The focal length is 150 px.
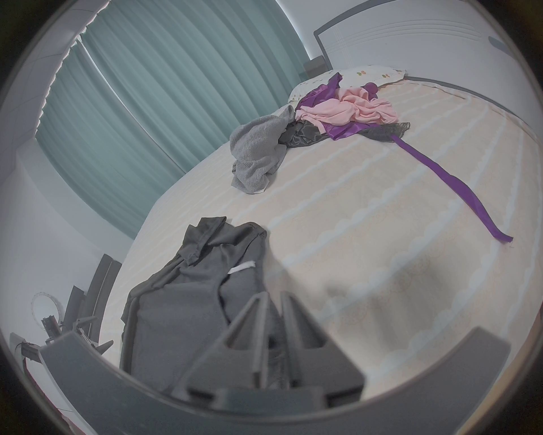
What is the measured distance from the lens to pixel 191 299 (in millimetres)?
219

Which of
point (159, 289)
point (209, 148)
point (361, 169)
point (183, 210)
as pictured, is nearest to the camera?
point (361, 169)

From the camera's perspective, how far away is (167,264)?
0.333 m

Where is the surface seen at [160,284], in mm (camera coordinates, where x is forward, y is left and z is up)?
(284, 269, -162)

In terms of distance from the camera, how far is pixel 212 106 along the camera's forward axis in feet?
3.610

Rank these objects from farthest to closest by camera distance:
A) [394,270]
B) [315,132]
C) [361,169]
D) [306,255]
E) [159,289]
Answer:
1. [315,132]
2. [159,289]
3. [361,169]
4. [306,255]
5. [394,270]

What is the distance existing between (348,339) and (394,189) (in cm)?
19.6

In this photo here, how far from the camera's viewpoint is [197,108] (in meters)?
1.075

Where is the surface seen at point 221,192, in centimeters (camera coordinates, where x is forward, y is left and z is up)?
(43.9, 15.4, 7.8)

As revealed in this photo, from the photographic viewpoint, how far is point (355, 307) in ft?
0.388

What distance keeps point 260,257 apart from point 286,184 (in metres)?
0.161

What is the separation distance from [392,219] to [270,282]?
174 millimetres

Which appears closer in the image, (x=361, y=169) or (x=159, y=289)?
(x=361, y=169)

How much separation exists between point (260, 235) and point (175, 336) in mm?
226

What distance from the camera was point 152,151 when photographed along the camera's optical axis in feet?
3.940

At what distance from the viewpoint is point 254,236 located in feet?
0.779

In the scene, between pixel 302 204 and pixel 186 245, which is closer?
pixel 302 204

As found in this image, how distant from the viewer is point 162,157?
4.194ft

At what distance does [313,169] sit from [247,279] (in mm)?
237

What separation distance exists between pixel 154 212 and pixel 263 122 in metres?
1.050

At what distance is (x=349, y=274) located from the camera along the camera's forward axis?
141mm

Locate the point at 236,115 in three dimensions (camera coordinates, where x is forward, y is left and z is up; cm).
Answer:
(121.0, 33.5, 97.2)

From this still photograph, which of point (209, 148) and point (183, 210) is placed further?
point (209, 148)
